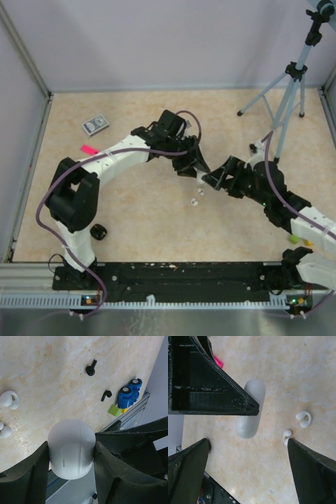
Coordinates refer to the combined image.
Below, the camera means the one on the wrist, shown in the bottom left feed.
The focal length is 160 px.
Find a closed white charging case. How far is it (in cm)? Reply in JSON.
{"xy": [71, 448], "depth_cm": 12.4}
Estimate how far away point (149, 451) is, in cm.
20.9
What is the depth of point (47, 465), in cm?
12.6
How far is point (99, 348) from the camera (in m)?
0.289
